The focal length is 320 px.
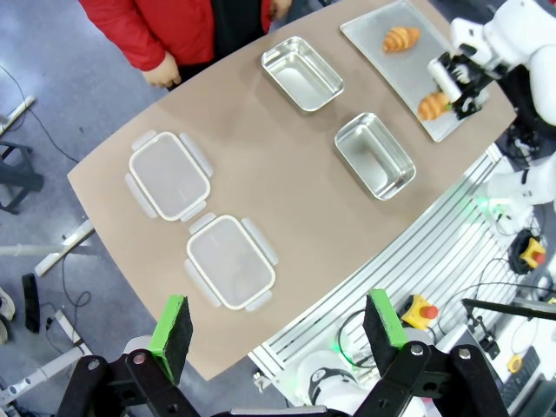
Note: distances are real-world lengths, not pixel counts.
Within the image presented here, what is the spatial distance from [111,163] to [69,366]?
1.416m

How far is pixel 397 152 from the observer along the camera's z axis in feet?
2.251

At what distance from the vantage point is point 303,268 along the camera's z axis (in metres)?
0.682

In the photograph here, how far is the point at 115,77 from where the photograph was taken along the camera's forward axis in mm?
1582

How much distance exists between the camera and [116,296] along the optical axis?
1.465 metres

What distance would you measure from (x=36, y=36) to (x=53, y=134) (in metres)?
0.928

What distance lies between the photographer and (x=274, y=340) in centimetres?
79.7

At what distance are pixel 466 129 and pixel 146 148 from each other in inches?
33.35

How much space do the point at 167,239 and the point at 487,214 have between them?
0.957 metres

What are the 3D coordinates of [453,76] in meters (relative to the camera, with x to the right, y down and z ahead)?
(0.294, -0.228, 0.435)

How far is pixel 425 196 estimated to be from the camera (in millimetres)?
725

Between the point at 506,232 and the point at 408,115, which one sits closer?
the point at 408,115

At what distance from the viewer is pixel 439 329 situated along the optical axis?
0.842 m

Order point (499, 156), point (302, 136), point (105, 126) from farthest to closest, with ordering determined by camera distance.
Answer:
point (105, 126), point (499, 156), point (302, 136)

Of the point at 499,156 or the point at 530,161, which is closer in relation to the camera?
the point at 499,156

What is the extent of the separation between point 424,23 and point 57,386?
2493 millimetres

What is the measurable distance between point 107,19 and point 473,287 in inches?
48.42

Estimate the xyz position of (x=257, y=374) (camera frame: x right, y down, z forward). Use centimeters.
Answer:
(-9.3, 74.4, 131.9)

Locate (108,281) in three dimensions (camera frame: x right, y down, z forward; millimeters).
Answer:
(-893, 362, 1469)

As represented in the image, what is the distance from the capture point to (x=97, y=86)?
5.144ft

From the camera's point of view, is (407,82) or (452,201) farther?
(452,201)

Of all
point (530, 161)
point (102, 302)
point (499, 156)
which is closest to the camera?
point (499, 156)

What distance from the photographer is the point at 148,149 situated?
67.3 cm
